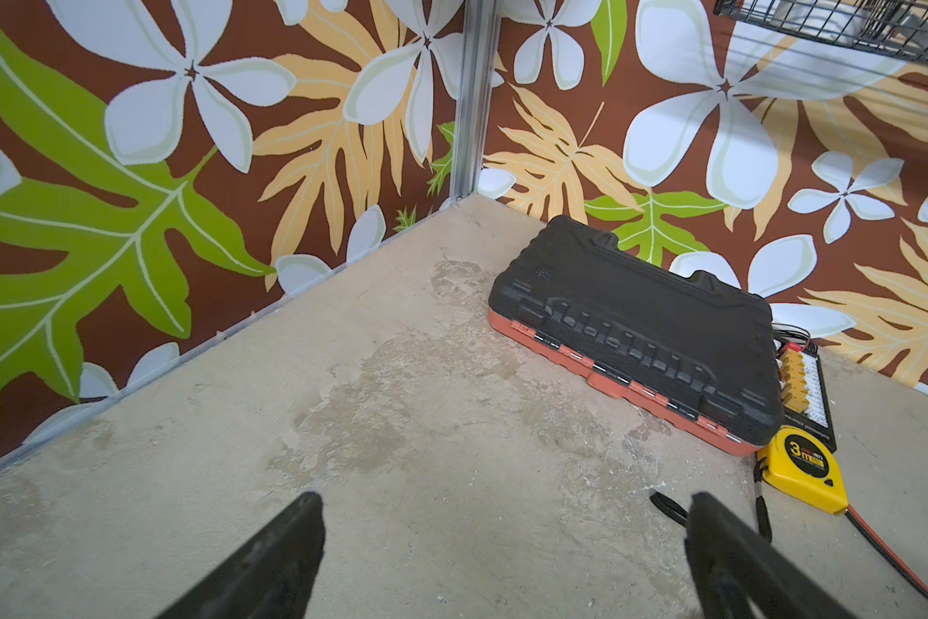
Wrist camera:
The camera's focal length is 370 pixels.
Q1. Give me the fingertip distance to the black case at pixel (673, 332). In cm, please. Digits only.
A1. 29.3

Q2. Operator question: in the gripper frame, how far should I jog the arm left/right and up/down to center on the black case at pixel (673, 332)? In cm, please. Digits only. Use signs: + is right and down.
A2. (15.9, 8.5)

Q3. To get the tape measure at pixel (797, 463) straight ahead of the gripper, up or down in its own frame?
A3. down

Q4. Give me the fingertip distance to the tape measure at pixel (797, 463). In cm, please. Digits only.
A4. 32.2

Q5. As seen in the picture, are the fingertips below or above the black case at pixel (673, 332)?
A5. below

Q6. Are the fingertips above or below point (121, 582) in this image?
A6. above

